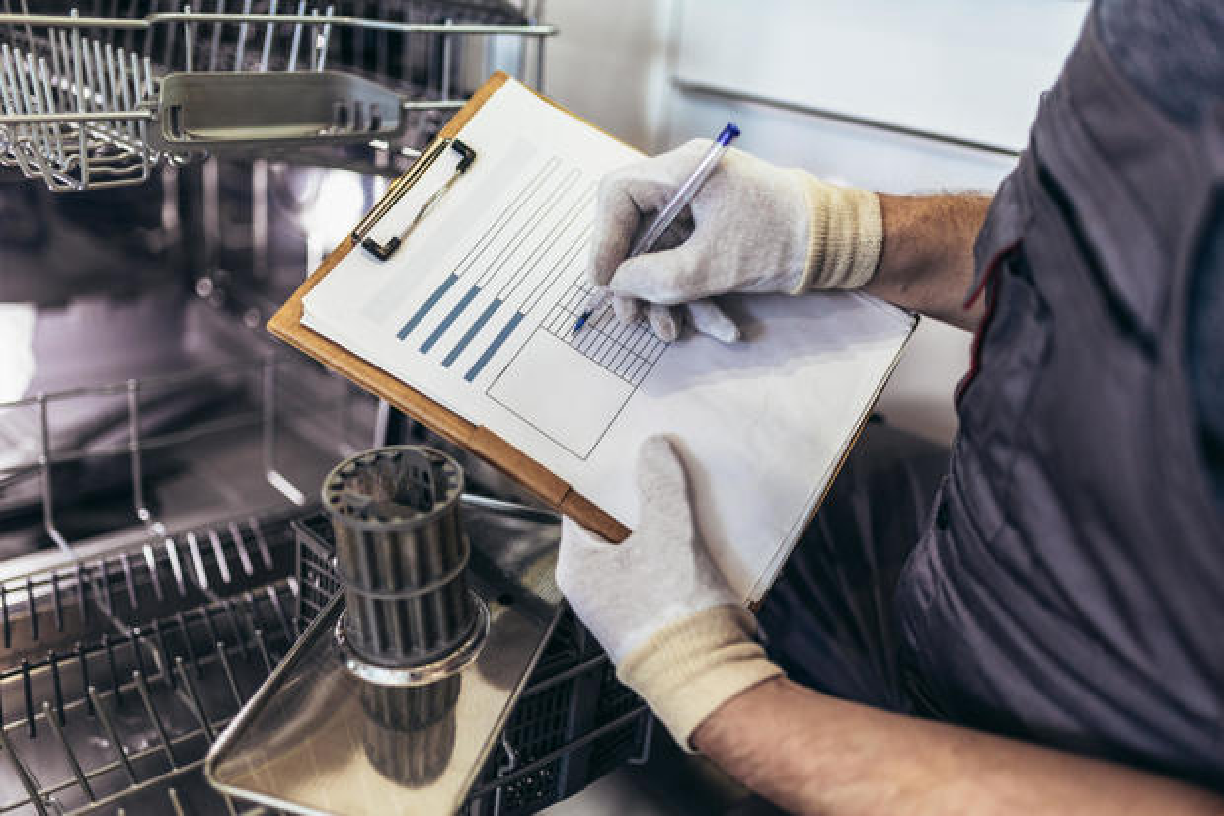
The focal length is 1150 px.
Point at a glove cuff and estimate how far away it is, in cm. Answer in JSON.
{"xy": [697, 666], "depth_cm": 65.3}
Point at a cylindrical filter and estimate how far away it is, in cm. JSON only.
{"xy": [401, 554], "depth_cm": 59.5}
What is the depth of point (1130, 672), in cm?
58.4
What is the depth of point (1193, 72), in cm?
57.0
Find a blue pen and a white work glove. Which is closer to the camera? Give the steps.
Blue pen: pixel (666, 214), depth ≈ 74.9 cm
White work glove: pixel (664, 603), depth ≈ 67.0 cm
Depths: 67.0 < 74.9
Closer: white work glove
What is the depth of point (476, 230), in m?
0.754
